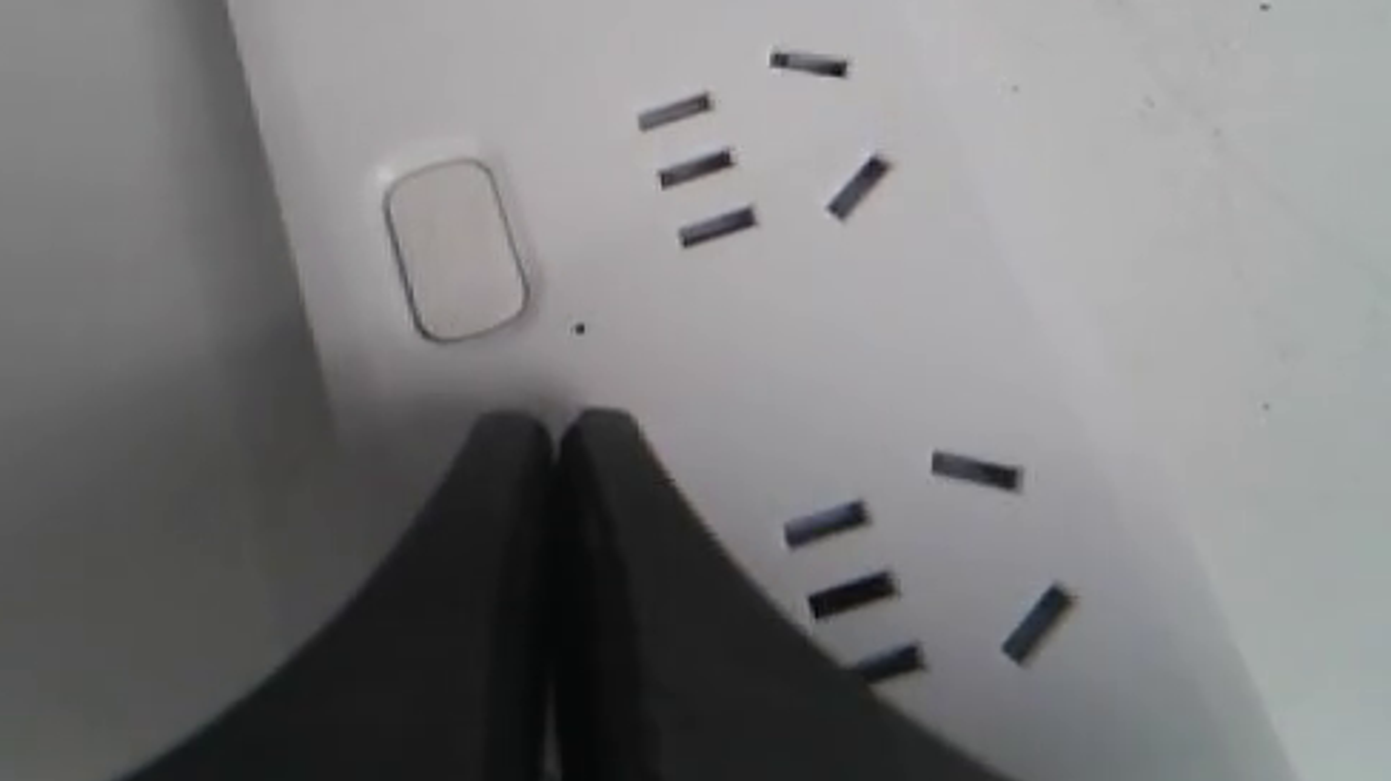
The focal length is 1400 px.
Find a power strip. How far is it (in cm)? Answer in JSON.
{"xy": [611, 146], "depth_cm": 13.3}
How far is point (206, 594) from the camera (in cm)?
14.5
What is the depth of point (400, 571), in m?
0.09
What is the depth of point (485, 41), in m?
0.14
